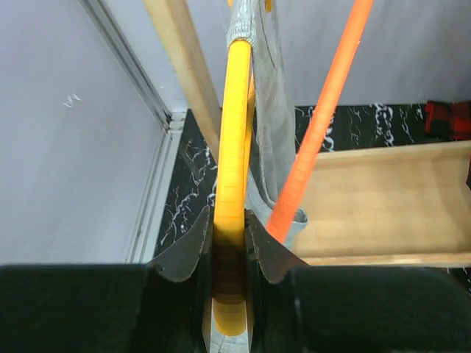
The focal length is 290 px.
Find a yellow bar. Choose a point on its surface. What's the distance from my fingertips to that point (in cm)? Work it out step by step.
Where the fingertips would meet: at (232, 216), depth ≈ 14.9 cm
Yellow bar: at (228, 235), depth ≈ 12.1 cm
Forward = object depth - fingertip depth = 12.1 - 14.9 = -2.8 cm
Right of the fingertips ≈ -0.1 cm
Down from the fingertips ≈ 0.4 cm
Total distance = √(forward² + right² + down²) = √((-2.8)² + (-0.1)² + 0.4²) = 2.8 cm
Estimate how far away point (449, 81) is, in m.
0.629
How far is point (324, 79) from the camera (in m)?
0.659
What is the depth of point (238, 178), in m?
0.130
